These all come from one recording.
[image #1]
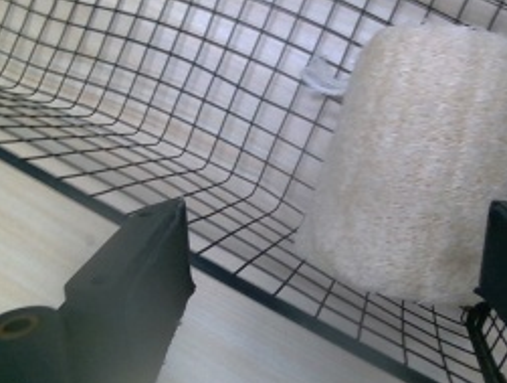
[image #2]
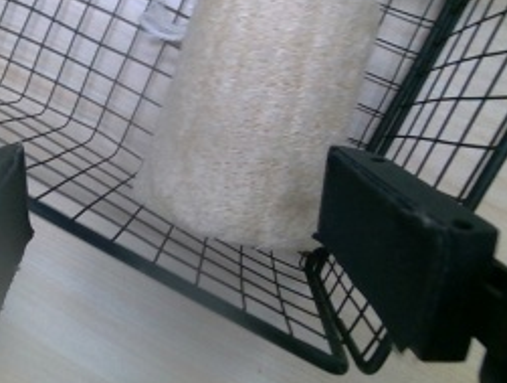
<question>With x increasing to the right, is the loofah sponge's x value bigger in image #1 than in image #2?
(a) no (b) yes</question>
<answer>b</answer>
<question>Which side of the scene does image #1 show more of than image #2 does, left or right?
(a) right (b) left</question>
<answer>b</answer>
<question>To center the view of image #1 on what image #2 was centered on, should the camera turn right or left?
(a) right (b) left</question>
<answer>a</answer>
